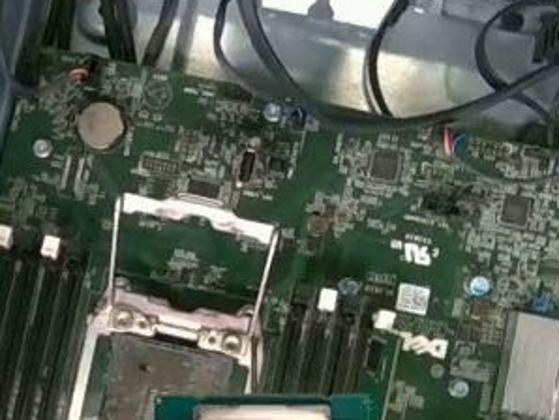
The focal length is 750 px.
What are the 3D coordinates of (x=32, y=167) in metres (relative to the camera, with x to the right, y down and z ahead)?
(-0.107, -0.018, 0.315)

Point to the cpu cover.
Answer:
(211, 216)

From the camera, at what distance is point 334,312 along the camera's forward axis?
0.310 m

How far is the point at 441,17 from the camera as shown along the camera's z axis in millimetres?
343

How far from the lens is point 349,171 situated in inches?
12.71

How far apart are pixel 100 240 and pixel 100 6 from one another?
0.107m

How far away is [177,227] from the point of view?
1.041 ft

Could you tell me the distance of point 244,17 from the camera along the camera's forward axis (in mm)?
258

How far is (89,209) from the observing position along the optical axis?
31.5cm

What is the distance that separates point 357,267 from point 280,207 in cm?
4.1

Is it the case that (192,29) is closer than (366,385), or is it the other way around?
(366,385)

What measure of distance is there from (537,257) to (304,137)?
11.1cm

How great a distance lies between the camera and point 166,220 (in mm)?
317

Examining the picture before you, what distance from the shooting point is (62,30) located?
33.1 cm

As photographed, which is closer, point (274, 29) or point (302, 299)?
point (302, 299)

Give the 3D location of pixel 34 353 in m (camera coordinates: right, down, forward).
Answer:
(-0.103, 0.060, 0.308)

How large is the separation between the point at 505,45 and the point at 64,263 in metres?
0.218
